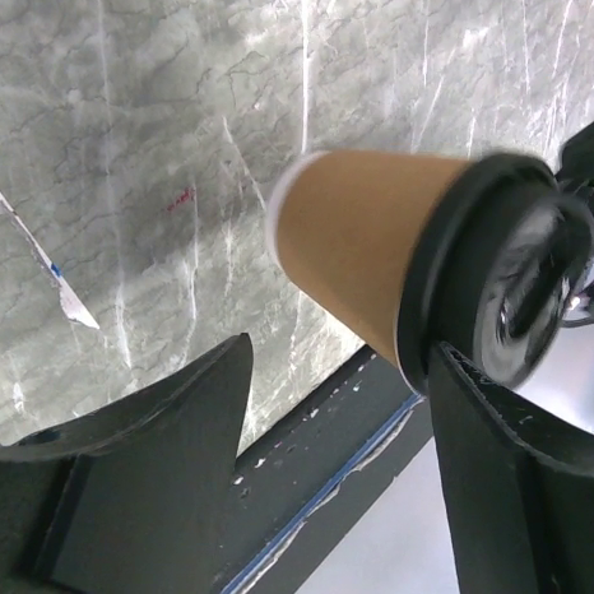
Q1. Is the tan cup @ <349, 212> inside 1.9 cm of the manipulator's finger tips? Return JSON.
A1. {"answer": false}

